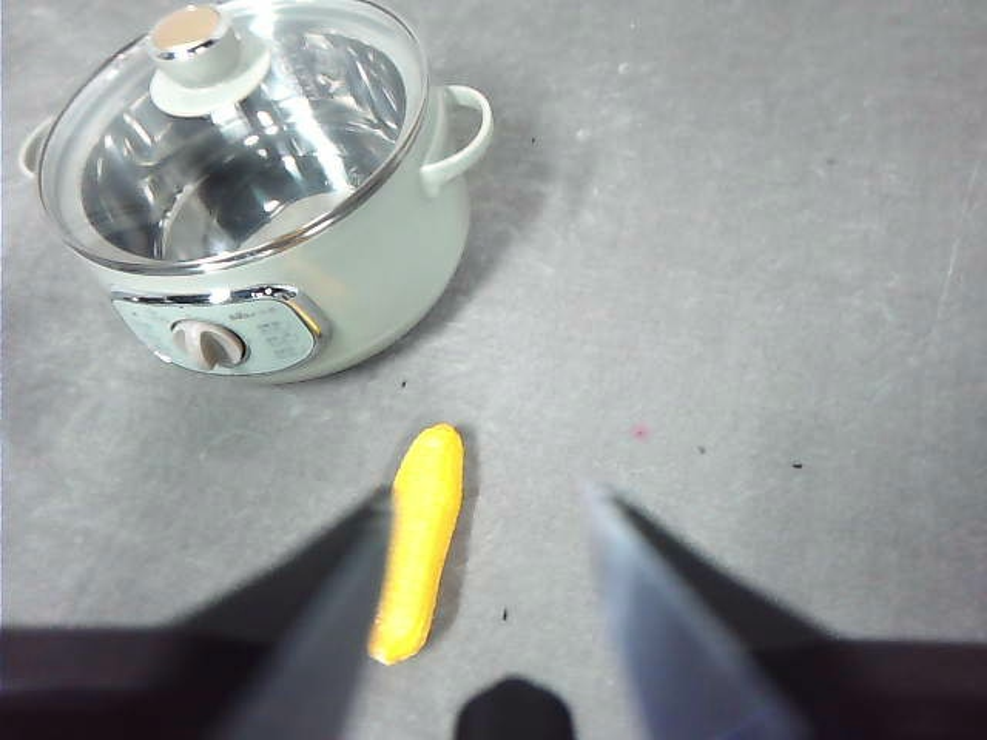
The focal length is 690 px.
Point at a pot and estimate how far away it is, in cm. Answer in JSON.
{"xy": [353, 292], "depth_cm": 39.9}
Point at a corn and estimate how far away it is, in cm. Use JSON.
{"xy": [418, 534], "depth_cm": 37.5}
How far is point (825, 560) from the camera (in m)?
0.376
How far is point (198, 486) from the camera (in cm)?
44.9
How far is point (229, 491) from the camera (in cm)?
44.4
